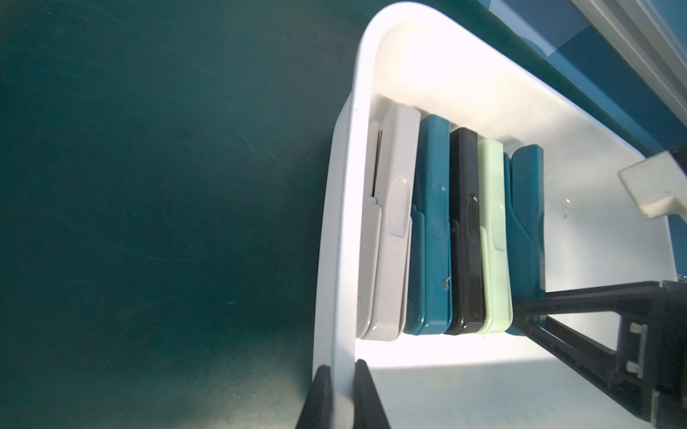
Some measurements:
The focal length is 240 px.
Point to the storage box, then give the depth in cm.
x=344, y=222, 8.4cm
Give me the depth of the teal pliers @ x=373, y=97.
No teal pliers in this image.
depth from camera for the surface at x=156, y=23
Roughly 13.9cm.
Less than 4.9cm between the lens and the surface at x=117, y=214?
No.
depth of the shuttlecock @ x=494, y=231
Can't see any shuttlecock.
